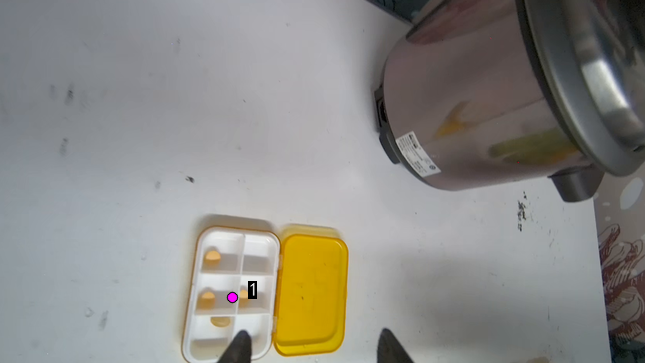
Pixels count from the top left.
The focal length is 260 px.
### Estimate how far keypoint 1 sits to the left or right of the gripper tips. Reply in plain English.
2.6 inches to the left.

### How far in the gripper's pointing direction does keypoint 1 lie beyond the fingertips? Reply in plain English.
3.8 inches from the fingertips.

